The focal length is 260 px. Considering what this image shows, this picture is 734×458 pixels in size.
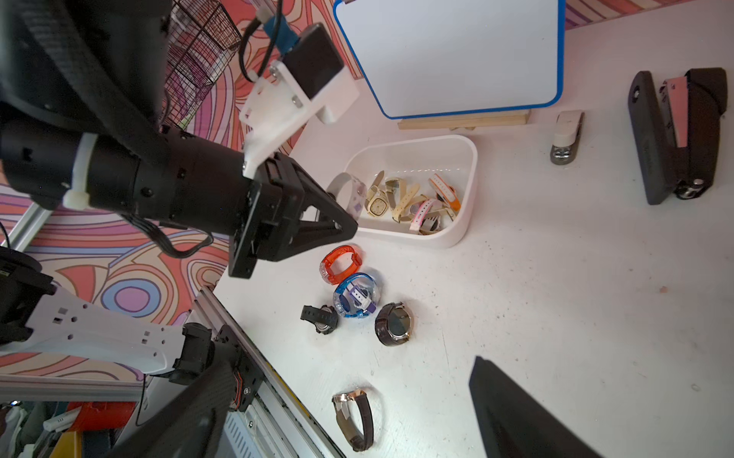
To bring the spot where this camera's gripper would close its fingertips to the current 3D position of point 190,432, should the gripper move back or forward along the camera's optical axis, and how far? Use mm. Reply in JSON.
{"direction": "back", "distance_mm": 25}

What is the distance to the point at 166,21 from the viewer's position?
11.0 centimetres

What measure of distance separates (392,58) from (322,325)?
0.434 metres

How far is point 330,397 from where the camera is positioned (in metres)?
0.393

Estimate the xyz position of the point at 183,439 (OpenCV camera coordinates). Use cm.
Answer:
(-4.5, 5.2, 6.7)

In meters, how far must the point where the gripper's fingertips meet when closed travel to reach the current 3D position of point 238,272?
0.117

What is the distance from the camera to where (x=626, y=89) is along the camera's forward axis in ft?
1.136

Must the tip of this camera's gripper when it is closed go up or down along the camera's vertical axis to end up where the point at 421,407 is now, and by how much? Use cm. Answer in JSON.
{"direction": "down", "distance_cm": 15.9}

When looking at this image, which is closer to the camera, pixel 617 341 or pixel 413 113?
pixel 617 341

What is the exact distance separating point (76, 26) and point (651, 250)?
0.456 meters

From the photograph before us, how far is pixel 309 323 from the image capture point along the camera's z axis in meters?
0.477

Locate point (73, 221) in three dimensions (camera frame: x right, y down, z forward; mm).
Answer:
(-612, -13, 555)

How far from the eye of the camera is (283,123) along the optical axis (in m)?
0.162

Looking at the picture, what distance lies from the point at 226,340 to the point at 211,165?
0.528m

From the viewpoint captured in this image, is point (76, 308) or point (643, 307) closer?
point (643, 307)

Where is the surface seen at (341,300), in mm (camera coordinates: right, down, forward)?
(-23, 109, 414)

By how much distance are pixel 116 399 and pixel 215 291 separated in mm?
329

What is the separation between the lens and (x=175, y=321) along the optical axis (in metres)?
0.721

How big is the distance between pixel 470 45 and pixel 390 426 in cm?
48.4

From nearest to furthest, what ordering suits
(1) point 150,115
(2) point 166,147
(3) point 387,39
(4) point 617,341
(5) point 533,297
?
1. (1) point 150,115
2. (2) point 166,147
3. (4) point 617,341
4. (5) point 533,297
5. (3) point 387,39

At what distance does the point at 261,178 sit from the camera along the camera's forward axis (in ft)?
0.536

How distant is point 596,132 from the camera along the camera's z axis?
34.4 centimetres

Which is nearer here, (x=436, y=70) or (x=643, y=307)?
(x=643, y=307)

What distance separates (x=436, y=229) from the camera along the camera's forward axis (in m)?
0.394

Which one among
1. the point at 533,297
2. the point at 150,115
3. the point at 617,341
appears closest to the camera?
the point at 150,115

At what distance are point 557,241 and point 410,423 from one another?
279 mm

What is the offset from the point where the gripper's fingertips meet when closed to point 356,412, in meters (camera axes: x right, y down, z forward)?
(0.001, 0.192, 0.267)
